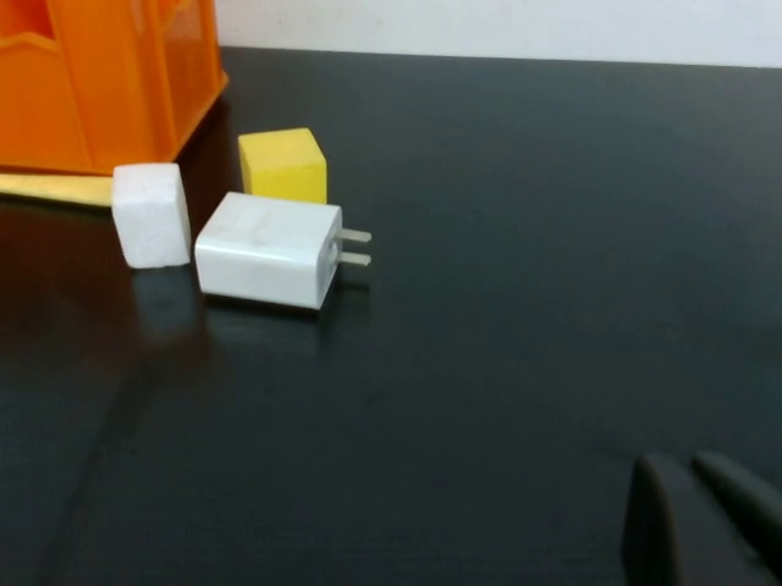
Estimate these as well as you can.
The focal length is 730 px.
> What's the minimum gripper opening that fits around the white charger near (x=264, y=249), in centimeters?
4.7 centimeters, roughly.
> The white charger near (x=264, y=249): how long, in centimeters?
8.0 centimeters, roughly.
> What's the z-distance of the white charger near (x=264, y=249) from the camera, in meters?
0.302 meters from the camera.
